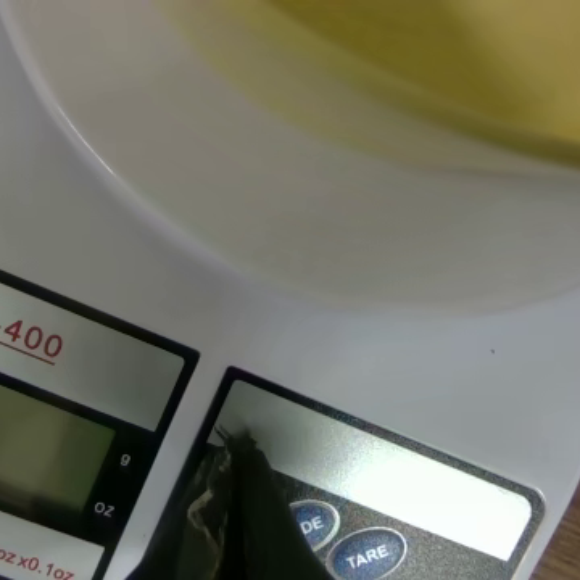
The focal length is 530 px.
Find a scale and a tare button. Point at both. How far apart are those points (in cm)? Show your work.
Scale: pixel (7, 355), depth ≈ 9.2 cm
Tare button: pixel (368, 545), depth ≈ 10.0 cm
Offset in the image plane ≈ 7.6 cm
Depth offset = 10.0 - 9.2 = 0.8 cm
Distance = √(offset in the image plane² + depth offset²) = √(7.6² + 0.8²) = 7.6 cm
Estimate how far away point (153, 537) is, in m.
0.098
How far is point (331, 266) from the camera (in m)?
0.083
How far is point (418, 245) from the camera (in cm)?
8.3
